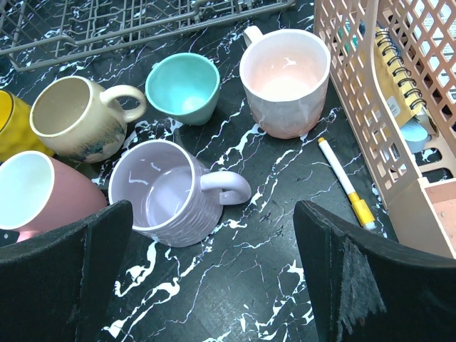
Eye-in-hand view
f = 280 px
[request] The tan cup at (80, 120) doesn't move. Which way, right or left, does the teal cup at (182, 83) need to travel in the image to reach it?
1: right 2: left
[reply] 2
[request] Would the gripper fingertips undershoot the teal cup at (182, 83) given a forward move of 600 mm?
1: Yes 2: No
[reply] 2
